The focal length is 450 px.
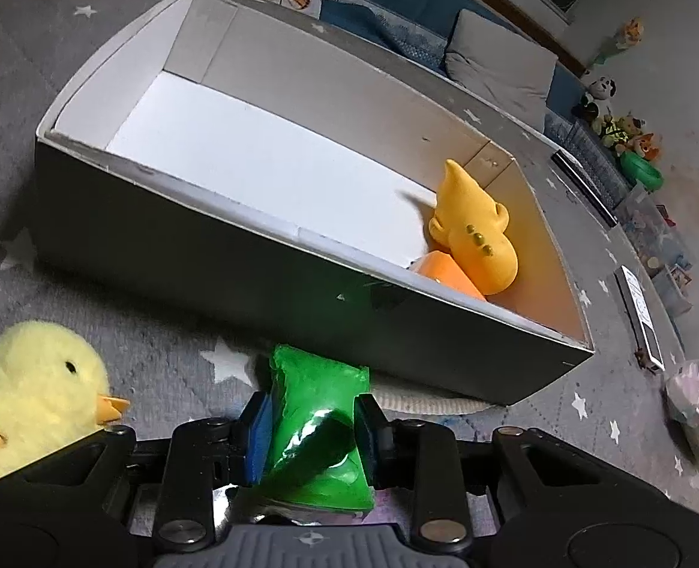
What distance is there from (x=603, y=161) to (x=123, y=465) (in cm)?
246.4

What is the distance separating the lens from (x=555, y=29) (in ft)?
8.026

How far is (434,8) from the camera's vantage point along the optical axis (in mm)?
1699

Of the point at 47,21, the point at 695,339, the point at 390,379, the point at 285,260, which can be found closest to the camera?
the point at 285,260

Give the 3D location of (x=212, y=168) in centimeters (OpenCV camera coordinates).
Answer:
(-7.8, -6.7, 24.2)

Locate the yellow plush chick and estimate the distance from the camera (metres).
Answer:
(11, 408), 0.088 metres

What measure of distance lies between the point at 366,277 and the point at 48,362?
109 millimetres

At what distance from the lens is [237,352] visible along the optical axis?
0.191m

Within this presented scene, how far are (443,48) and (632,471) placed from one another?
1.979m

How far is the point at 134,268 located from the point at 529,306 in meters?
0.235

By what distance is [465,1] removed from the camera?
1.707m

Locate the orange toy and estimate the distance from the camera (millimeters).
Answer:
[476, 240], 272 millimeters

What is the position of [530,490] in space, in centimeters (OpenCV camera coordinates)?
(3.3, 3.6, 6.9)

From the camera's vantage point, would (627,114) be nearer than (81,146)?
No

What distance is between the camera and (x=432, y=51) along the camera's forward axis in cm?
182.3

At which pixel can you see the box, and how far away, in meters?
(251, 258), 0.153 meters

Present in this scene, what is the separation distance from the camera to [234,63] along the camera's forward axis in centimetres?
27.2

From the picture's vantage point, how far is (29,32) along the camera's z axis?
233 millimetres

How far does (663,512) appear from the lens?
0.177ft

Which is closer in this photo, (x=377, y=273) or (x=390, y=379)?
(x=377, y=273)

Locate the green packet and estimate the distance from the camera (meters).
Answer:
(318, 444), 0.154 meters
